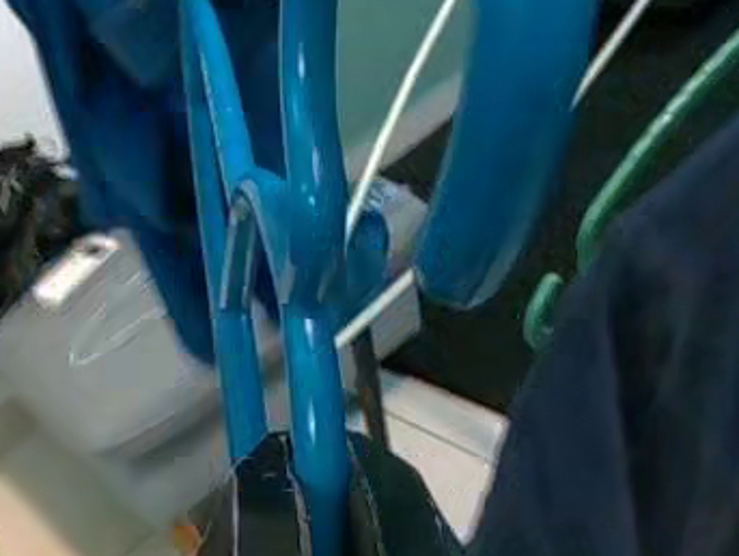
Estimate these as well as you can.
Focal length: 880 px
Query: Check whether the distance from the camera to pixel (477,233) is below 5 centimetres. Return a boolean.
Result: False
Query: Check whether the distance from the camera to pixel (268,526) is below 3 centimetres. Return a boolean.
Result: False
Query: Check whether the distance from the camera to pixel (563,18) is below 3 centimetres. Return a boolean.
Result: False
